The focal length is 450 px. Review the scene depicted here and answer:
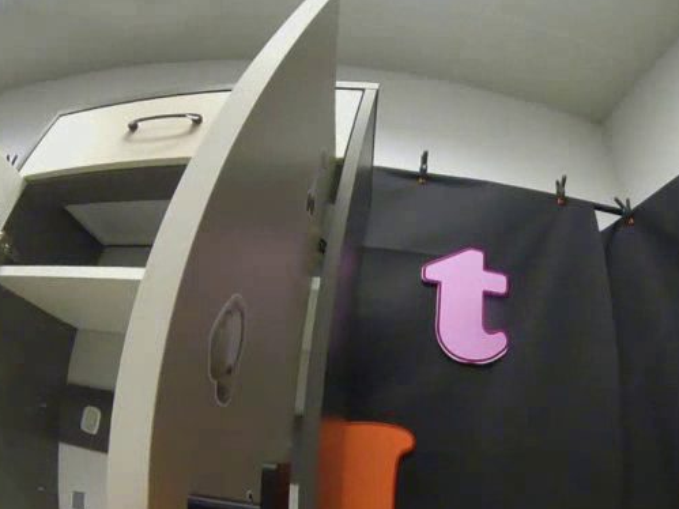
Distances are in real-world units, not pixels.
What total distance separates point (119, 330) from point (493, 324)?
70.5 cm

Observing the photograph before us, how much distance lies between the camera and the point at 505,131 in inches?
69.11

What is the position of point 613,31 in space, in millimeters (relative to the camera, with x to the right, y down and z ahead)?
(1026, -1163, 1359)

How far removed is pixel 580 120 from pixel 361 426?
1957mm

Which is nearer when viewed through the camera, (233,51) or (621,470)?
(621,470)

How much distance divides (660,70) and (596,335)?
1.49 m

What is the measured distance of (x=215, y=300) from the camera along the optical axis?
0.550 ft

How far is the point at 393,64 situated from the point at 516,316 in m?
1.56

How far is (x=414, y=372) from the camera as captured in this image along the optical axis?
0.78 metres

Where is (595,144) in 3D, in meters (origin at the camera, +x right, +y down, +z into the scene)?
(1.138, -0.647, 1.739)

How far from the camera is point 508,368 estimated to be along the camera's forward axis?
754 millimetres

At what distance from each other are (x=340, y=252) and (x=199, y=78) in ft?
6.12

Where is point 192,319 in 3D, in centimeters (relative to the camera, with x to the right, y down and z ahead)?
(-5.2, 2.3, 14.4)

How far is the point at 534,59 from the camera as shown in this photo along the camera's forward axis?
164.8 cm

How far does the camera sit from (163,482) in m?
0.11

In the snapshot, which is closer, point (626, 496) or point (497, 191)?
point (626, 496)

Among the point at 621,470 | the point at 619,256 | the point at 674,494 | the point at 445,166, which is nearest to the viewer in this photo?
the point at 674,494

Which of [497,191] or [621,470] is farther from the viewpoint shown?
[497,191]

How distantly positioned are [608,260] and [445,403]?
0.58 m

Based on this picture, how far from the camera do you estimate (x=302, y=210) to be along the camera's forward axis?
1.110 feet

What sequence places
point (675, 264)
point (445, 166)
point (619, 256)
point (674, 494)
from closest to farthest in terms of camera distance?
point (674, 494) → point (675, 264) → point (619, 256) → point (445, 166)

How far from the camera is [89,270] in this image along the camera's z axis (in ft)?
1.49

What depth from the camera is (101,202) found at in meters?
0.60
